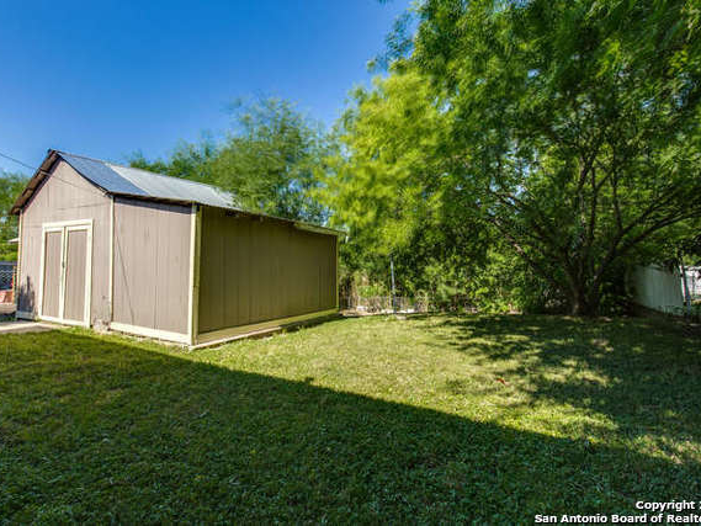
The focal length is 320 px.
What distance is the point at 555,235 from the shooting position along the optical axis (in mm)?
7084

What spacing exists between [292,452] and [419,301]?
8.85 m

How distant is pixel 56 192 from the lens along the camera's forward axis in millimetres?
7654

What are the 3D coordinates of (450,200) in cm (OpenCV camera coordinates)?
(178, -113, 581)

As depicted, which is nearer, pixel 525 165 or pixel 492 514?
pixel 492 514

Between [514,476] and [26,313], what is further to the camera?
[26,313]

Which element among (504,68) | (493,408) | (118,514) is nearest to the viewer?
(118,514)

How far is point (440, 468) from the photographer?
214cm

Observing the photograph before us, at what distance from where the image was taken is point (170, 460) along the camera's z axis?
2.16 m

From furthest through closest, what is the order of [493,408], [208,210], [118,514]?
[208,210]
[493,408]
[118,514]

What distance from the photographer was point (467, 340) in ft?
19.8

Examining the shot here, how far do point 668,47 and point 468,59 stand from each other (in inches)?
75.4

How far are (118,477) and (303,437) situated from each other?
1215 mm

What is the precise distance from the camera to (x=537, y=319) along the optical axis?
7862 mm

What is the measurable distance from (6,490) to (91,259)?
628 cm

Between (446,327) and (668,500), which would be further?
(446,327)

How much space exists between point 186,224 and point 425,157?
427 centimetres

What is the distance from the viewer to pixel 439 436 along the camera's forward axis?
2.53 metres

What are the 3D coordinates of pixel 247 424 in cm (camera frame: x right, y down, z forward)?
(-89, 137, 269)

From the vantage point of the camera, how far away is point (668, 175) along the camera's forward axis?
4.82 m

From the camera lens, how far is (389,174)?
628 cm

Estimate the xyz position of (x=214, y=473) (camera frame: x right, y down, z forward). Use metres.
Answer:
(-0.87, 1.35, 2.02)

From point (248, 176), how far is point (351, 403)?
31.9 ft
